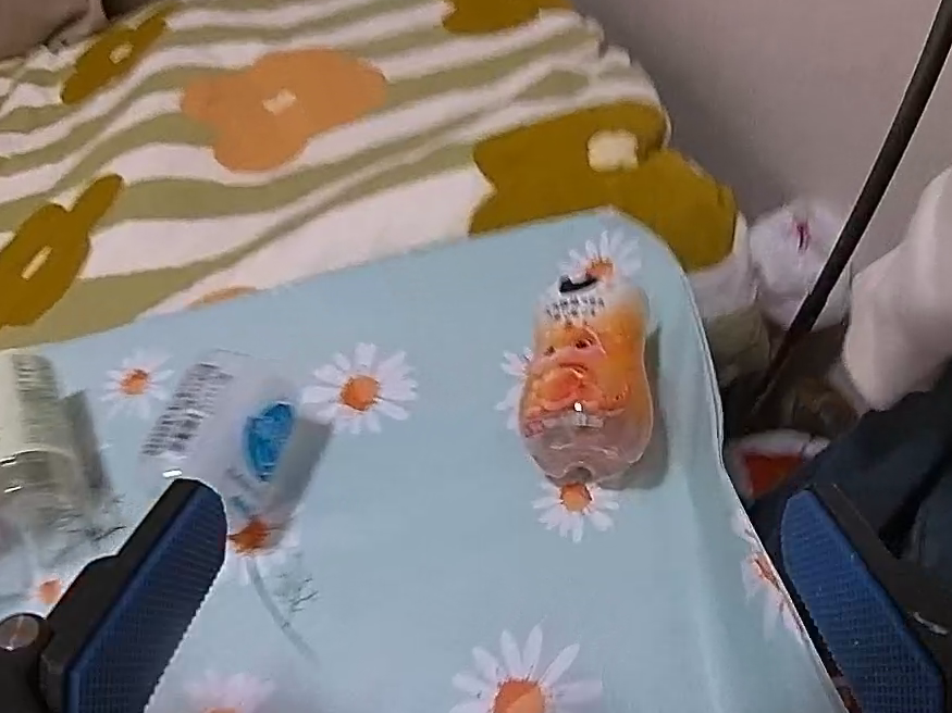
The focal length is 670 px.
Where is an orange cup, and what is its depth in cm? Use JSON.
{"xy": [590, 392], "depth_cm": 27.7}
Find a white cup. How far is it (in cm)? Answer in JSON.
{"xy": [242, 430], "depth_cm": 28.6}
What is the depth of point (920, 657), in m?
0.063
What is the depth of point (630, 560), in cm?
28.4
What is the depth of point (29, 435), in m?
0.283
